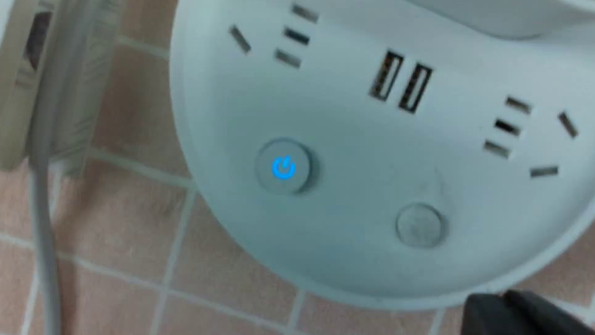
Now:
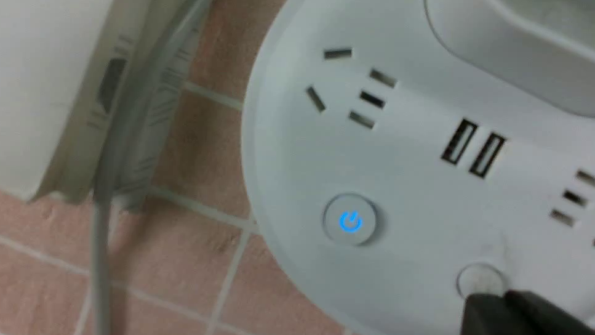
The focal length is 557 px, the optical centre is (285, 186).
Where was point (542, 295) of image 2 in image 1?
[483, 229]
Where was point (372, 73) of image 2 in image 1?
[294, 8]
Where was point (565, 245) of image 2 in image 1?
[501, 175]
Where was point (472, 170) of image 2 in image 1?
[401, 106]
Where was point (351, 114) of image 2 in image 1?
[277, 53]
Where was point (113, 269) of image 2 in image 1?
[59, 241]
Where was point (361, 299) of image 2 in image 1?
[302, 246]
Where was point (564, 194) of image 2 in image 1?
[496, 123]
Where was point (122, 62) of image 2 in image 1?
[48, 16]
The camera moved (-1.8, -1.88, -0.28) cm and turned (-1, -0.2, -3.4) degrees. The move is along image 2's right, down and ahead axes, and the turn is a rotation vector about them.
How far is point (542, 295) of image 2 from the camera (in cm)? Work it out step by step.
Match in image 1: (483, 229)
Lens distortion: small
Without the rotation = (483, 229) rotated by (1, 0.2, 3.4) degrees = (482, 231)
Disparity in y = 231 - 295 = -64 px
Pixels from centre = 231 - 186 = 45 px
Depth = (focal length * move down - pixels from centre * move ahead) / disparity = (557 * (-1.88) - 45 * (-0.28)) / (-64) = (-1047.16 - (-12.6)) / (-64) = -1034.56 / (-64) = 16.2 cm
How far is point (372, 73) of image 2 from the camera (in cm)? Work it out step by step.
Match in image 1: (294, 8)
Lens distortion: small
Without the rotation = (294, 8) rotated by (1, 0.2, 3.4) degrees = (307, -2)
Disparity in y = -2 - 73 = -75 px
Pixels from centre = -2 - 186 = -188 px
Depth = (focal length * move down - pixels from centre * move ahead) / disparity = (557 * (-1.88) - (-188) * (-0.28)) / (-75) = (-1047.16 - 52.64) / (-75) = -1099.8 / (-75) = 14.7 cm
